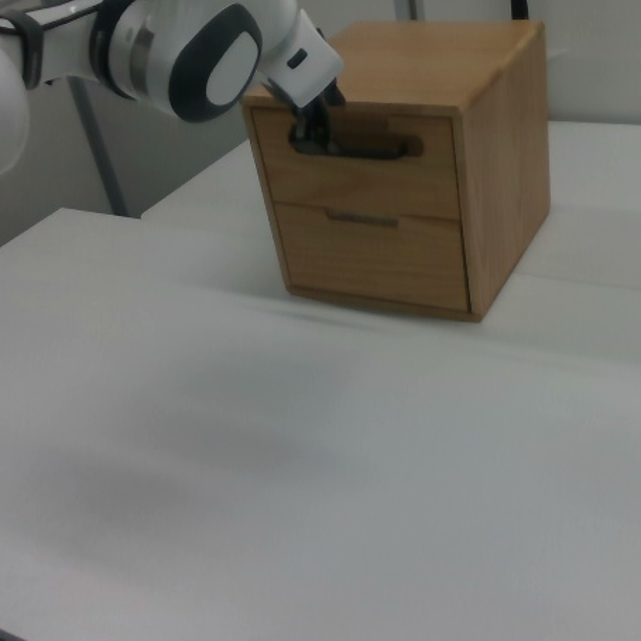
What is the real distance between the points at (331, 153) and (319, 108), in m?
0.07
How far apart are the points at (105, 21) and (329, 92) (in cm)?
32.6
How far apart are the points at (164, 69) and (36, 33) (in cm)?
11.0
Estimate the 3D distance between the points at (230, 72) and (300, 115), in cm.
18.2
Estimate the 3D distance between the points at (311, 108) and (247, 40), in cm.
18.7
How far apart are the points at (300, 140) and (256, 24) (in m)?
0.18
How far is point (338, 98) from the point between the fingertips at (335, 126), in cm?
3.4
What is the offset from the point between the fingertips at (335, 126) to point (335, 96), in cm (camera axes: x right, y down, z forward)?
0.0, -3.5, -0.6
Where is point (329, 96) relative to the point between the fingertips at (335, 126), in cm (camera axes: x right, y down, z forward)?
-0.6, -3.5, -0.6
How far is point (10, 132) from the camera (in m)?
0.60
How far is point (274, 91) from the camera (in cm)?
91.1
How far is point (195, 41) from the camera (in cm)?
73.9
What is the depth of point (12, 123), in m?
0.60
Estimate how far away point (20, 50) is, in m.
0.72
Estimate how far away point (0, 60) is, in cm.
59.7
